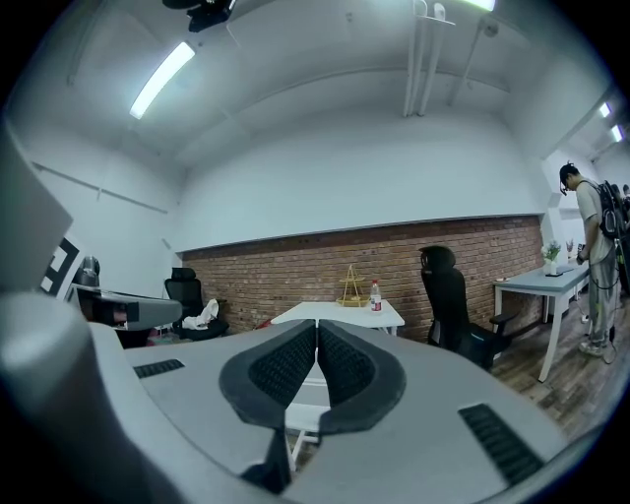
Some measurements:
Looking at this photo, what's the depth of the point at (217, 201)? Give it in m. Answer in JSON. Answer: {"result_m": 1.825}
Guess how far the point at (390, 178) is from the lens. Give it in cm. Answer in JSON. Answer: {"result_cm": 124.0}
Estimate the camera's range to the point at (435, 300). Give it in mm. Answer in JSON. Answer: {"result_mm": 821}
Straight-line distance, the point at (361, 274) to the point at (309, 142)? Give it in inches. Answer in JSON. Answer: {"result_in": 61.4}
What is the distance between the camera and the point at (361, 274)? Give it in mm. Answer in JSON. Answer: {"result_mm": 1336}
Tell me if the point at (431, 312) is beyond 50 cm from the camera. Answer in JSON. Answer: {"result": true}
